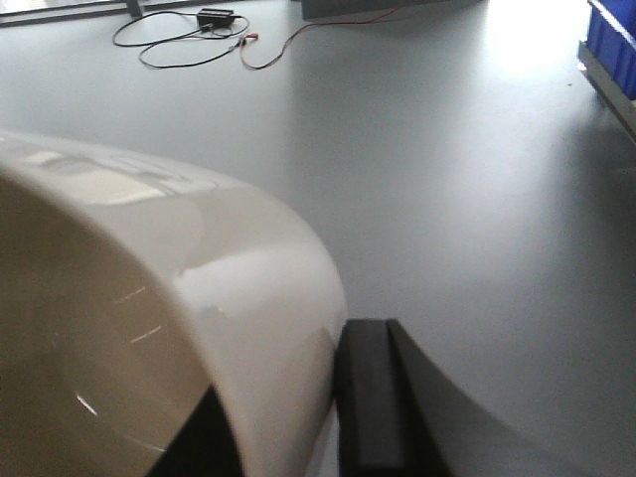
### Range to the cream-white glossy plastic bin at (199, 257), in centimetres? No need to be exact.
roughly 8 centimetres

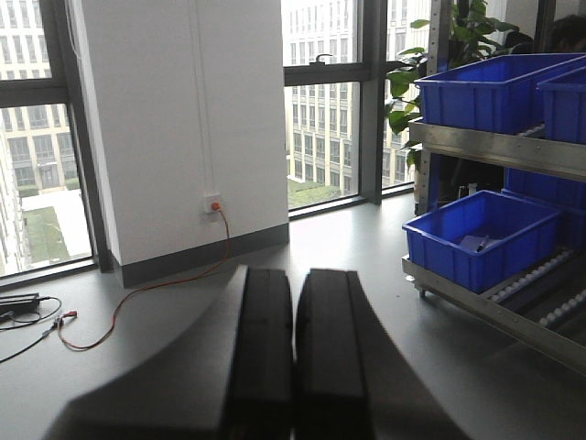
### Range to the point at (419, 265), in centimetres? No need to be exact.
roughly 171 centimetres

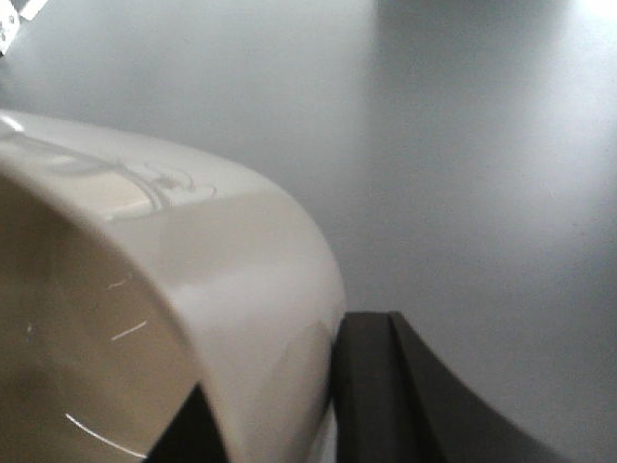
### Range to the white bin at (185, 246), in centimetres? No need to be exact.
roughly 9 centimetres

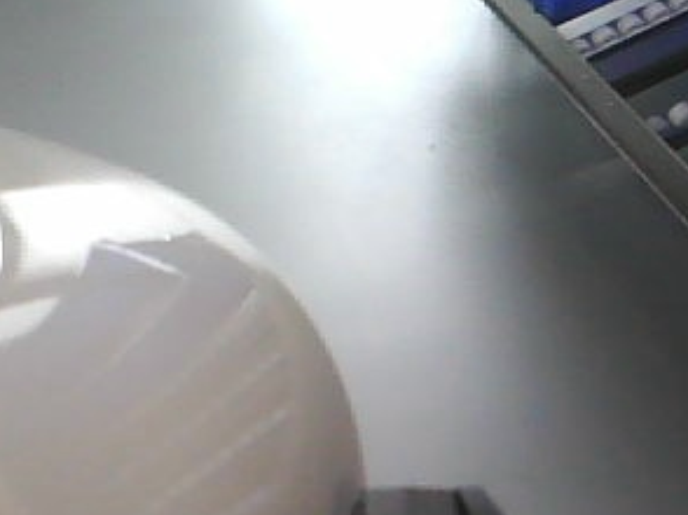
### Range to the point at (651, 464), in centimetres? No need to be exact.
roughly 125 centimetres

